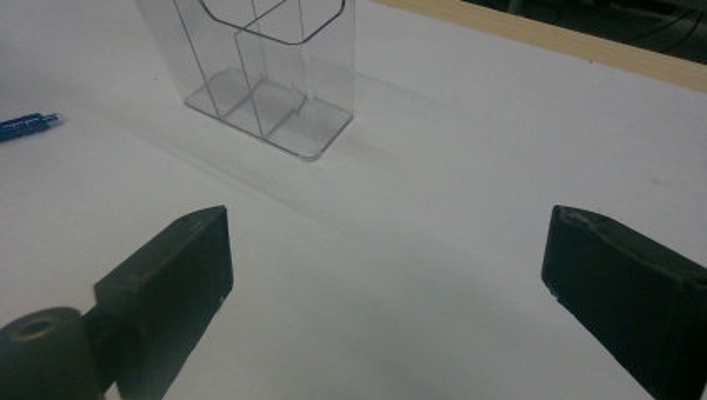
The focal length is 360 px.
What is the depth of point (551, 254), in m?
0.088
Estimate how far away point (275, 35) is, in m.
0.222
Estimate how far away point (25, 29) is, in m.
0.349
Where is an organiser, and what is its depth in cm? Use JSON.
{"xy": [269, 75], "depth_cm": 19.9}
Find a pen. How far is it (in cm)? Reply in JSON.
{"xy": [27, 125], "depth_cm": 25.4}
